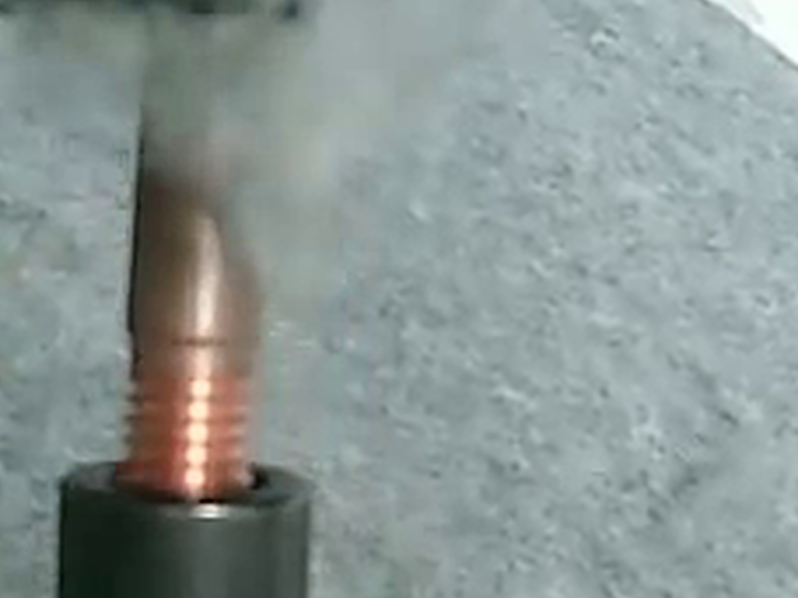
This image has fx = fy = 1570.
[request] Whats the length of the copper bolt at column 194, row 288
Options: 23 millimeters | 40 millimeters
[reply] 23 millimeters
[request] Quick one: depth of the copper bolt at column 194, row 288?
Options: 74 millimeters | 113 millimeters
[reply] 113 millimeters
